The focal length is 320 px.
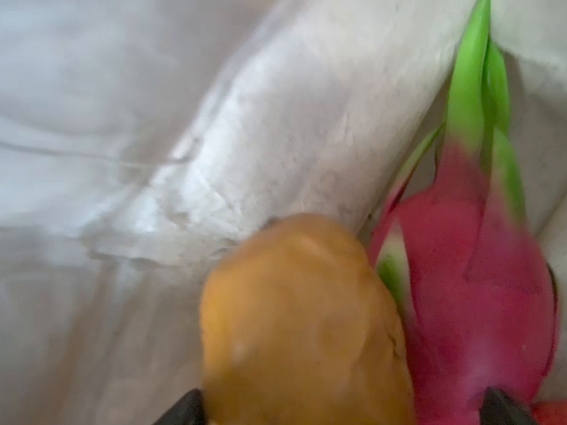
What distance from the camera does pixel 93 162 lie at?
80 mm

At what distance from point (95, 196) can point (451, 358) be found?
11.6cm

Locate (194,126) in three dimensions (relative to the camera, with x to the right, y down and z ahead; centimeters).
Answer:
(-2.3, -2.2, 9.4)

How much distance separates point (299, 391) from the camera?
82 millimetres

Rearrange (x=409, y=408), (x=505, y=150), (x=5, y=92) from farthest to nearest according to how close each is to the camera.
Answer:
(x=505, y=150)
(x=409, y=408)
(x=5, y=92)

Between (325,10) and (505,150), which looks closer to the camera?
(325,10)

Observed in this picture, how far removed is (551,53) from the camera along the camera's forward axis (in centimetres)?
11.8

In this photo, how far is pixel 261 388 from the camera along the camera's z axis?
0.083 m

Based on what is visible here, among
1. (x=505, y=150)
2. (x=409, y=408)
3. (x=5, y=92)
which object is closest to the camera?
(x=5, y=92)

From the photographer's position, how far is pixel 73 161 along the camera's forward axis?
0.076 meters

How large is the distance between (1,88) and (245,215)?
3.00 inches

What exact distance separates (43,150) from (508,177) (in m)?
0.138

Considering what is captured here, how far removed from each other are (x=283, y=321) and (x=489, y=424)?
2.52 inches

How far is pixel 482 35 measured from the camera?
0.136 m

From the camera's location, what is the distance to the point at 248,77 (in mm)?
91

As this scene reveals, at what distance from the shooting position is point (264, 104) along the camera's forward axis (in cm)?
10.0

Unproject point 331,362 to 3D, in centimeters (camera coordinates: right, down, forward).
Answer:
(1.3, 3.7, 8.2)

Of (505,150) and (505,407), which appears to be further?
(505,150)

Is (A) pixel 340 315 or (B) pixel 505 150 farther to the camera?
(B) pixel 505 150

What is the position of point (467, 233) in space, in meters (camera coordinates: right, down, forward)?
(0.069, 0.007, 0.110)

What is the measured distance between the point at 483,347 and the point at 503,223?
0.043 metres

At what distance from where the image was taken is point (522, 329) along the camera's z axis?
0.331ft
